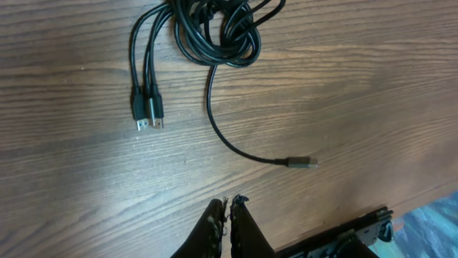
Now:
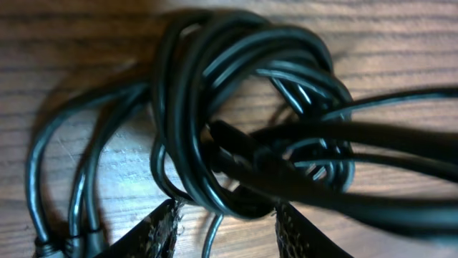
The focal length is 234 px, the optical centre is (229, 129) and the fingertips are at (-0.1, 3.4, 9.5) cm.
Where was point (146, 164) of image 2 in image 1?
[171, 51]
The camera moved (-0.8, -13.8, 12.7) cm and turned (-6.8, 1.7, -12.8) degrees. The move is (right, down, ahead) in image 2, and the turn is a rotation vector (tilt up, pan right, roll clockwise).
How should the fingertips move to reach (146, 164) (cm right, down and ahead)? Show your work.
In image 1: (171, 51)
Lens distortion: small
With the camera's turn undone = (171, 51) rotated by (6.8, -1.7, 12.8) degrees = (184, 6)
Shift in y = 6 - 164 = -158 px
Pixels from centre = 6 - 129 = -123 px
Depth = (focal length × move down - pixels from centre × move ahead) / shift = (234 × (-13.8) - (-123) × 12.7) / (-158) = (-3229.2 - (-1562.1)) / (-158) = -1667.1 / (-158) = 10.6 cm
Right of the camera = (x - centre x) × depth / focal length = (146 - 229) × 10.6 / 234 = -3.8 cm
Down from the camera = (y - centre y) × depth / focal length = (164 - 129) × 10.6 / 234 = 1.6 cm
Offset = (right, down, depth) - fingertips = (-3.8, 1.6, 10.6) - (-0.1, 3.4, 9.5) = (-3.7, -1.8, 1.1) cm
Between the fingers? no
